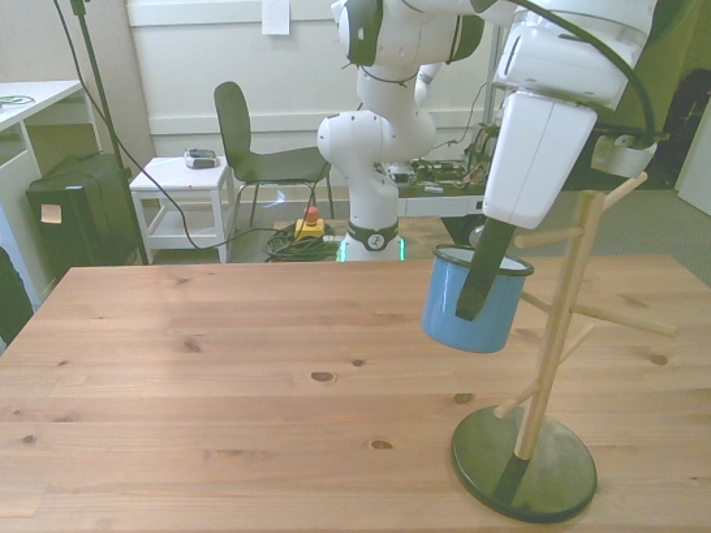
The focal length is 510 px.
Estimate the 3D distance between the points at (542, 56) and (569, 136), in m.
0.048
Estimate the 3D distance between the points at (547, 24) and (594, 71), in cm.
6.2
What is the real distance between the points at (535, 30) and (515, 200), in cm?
11.6
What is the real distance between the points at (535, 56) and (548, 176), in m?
0.068
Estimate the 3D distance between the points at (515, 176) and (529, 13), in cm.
11.9
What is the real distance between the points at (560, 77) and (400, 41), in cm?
51.5
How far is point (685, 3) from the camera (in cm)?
38.6
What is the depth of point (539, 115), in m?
0.296
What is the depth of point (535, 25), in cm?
33.0
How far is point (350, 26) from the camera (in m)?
0.745
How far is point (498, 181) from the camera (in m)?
0.309
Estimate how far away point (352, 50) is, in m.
0.769
